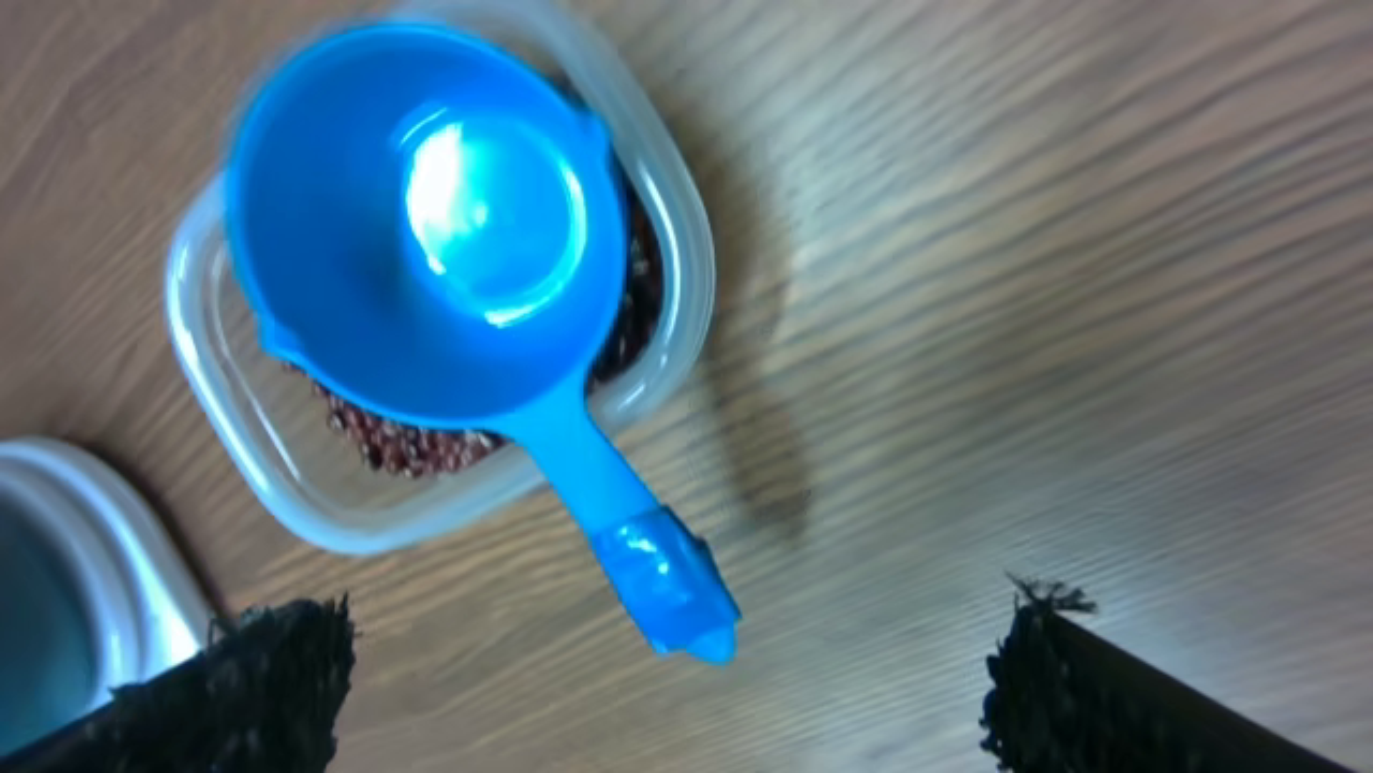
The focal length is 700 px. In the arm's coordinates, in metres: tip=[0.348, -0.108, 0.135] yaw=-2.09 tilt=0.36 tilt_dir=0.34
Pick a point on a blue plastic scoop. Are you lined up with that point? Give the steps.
Blue plastic scoop: at (425, 196)
Spot straight below the gripper: (802, 408)
Gap right in the picture ≈ -0.084 m
Gap up in the picture ≈ 0.064 m
Picture right, in the arm's axes = (cos(yaw), sin(yaw)) = (cos(-2.09), sin(-2.09)) = (-0.496, -0.868)
Picture up, in the arm's axes = (-sin(yaw), cos(yaw)) = (0.868, -0.496)
Move = gap right × picture right + gap up × picture up = -0.084 × (-0.496, -0.868) + 0.064 × (0.868, -0.496) = (0.097, 0.041) m
Goal = tip + move = (0.348, -0.108) + (0.097, 0.041) = (0.445, -0.067) m
Length of the move = √(0.097² + 0.041²) = 0.105 m
Lined up (within 0.02 m)? 0.105 ≥ 0.02, so no
